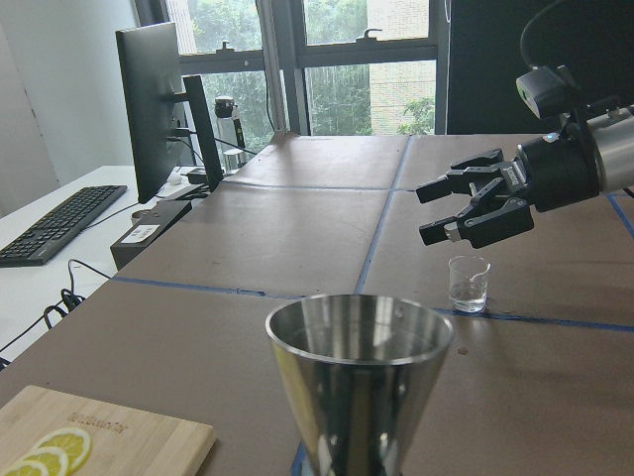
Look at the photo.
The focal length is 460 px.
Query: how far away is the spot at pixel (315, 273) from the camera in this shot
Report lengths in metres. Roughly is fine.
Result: 0.70 m
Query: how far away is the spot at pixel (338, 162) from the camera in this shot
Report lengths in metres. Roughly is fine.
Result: 1.15 m
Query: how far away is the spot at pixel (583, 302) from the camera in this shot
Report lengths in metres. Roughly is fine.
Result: 0.58 m
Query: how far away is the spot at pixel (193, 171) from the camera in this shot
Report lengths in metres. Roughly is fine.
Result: 1.32 m
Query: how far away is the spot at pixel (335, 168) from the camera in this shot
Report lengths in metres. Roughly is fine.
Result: 1.11 m
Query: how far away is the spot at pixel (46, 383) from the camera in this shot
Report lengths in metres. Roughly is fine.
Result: 0.54 m
